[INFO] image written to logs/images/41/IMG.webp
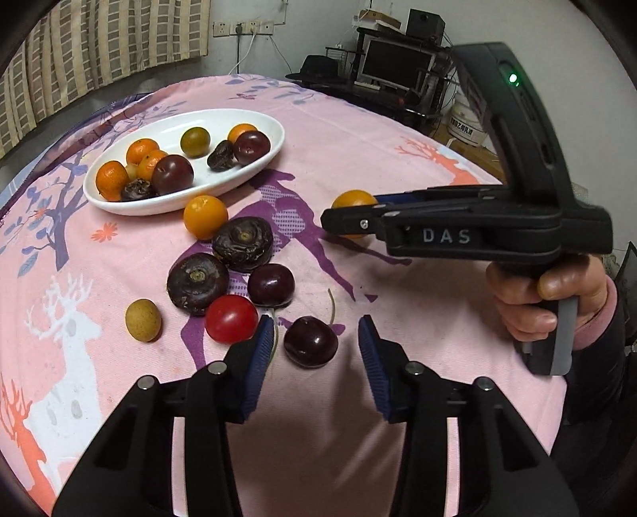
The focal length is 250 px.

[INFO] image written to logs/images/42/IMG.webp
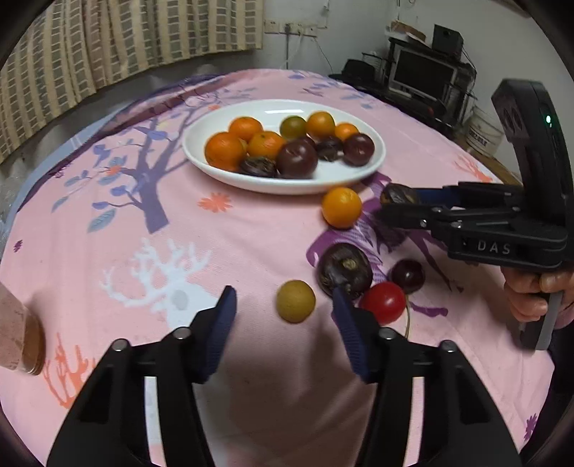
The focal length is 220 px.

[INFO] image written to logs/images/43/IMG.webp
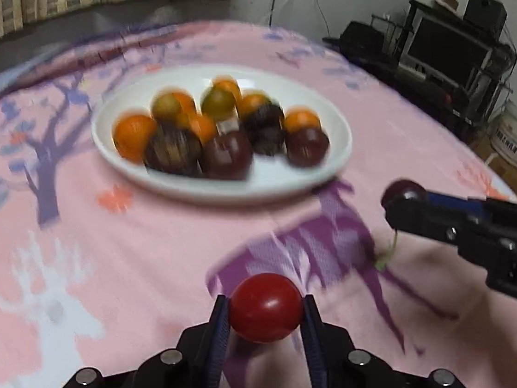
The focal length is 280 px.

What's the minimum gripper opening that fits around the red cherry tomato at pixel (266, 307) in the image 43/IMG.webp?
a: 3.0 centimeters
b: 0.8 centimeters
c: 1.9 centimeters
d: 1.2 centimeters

a: 3.0 centimeters

